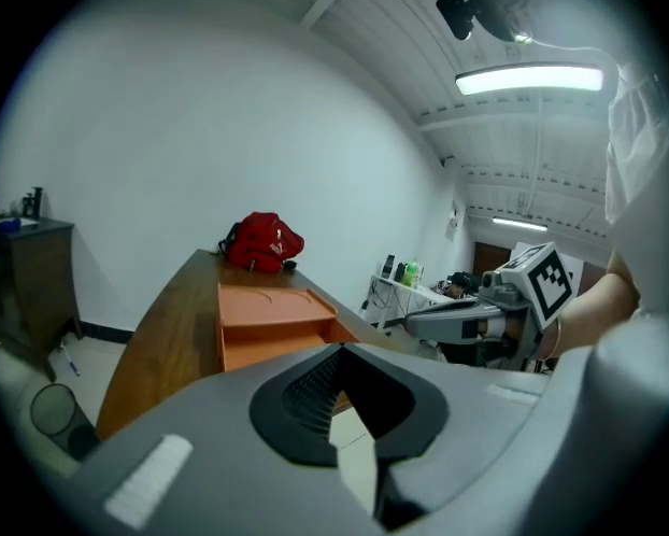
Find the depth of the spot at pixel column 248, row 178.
The estimated depth of the spot at pixel column 248, row 178 from the camera is 0.817 m.
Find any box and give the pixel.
column 270, row 309
